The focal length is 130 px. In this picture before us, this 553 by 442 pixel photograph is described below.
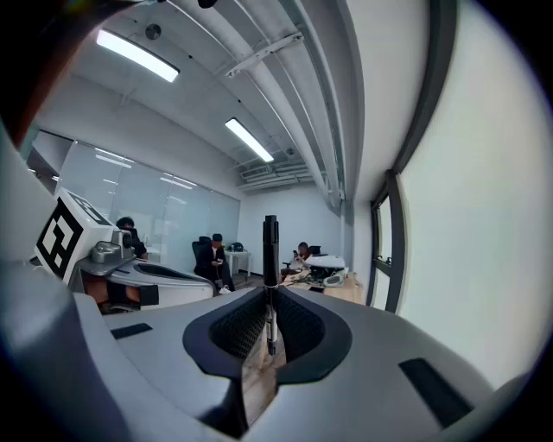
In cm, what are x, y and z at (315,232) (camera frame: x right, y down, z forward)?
(99.3, 25.0, 310.3)

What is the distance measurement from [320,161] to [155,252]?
4.113 meters

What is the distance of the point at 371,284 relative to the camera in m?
1.546

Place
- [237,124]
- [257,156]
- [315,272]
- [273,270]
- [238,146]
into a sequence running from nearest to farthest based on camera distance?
1. [273,270]
2. [315,272]
3. [237,124]
4. [238,146]
5. [257,156]

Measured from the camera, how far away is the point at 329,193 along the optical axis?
262.3 cm

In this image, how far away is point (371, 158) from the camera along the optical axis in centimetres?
81.6

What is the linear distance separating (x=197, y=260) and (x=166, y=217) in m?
1.189

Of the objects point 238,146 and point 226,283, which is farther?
point 238,146

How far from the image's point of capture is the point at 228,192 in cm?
365.7

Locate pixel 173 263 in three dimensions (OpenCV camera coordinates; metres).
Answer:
(-2.222, 0.904, 2.378)

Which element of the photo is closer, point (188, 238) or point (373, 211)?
point (373, 211)

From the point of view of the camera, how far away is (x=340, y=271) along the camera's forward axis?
1.100m

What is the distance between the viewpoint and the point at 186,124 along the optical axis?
81.26 inches

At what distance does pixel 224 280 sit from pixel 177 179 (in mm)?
2397

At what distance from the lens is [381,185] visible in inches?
47.37

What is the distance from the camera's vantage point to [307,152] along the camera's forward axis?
1.174 m

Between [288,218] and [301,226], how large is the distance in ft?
1.374

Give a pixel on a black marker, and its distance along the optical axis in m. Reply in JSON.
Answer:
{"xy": [270, 259], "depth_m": 0.098}
